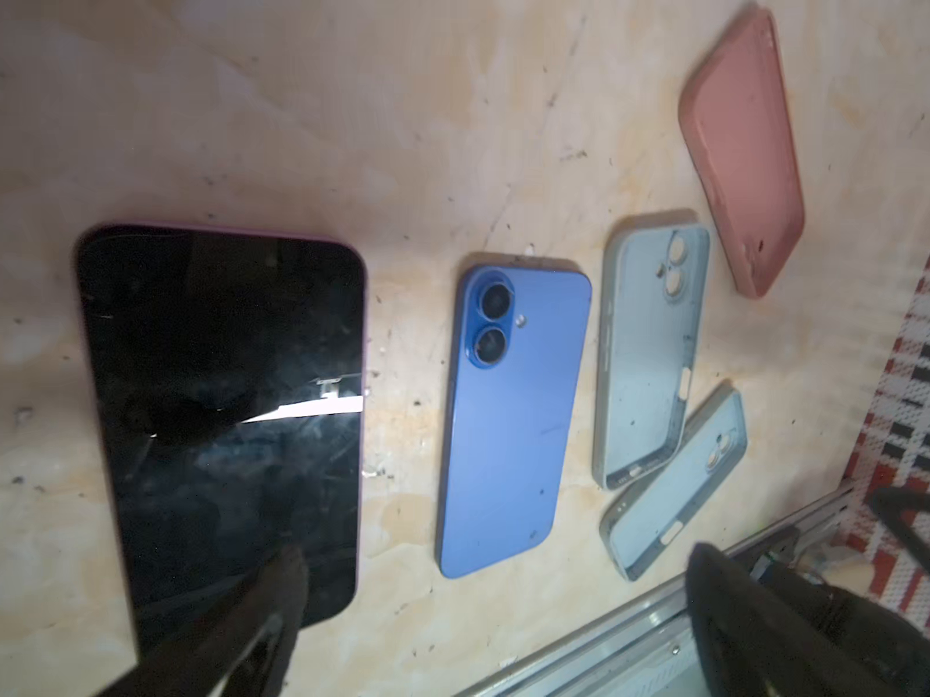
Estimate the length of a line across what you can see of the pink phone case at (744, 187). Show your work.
Real span ≈ 15.5 cm
Edges: (721, 39), (762, 295)
Span in pixels = √((762 − 721)² + (295 − 39)²) = 259 px
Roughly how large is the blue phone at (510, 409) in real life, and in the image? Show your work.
Real span ≈ 14.4 cm
Edges: (493, 562), (527, 269)
Span in pixels = √((527 − 493)² + (562 − 269)²) = 295 px
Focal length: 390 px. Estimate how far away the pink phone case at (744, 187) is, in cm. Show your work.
Distance = focal length × real span ÷ span in pixels = 390 × 15.5 ÷ 259 = 23.3 cm
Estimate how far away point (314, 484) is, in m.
0.144
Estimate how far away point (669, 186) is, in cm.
21.2
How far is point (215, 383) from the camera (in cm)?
11.8
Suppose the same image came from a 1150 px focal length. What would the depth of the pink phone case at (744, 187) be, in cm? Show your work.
Distance = focal length × real span ÷ span in pixels = 1150 × 15.5 ÷ 259 = 68.8 cm
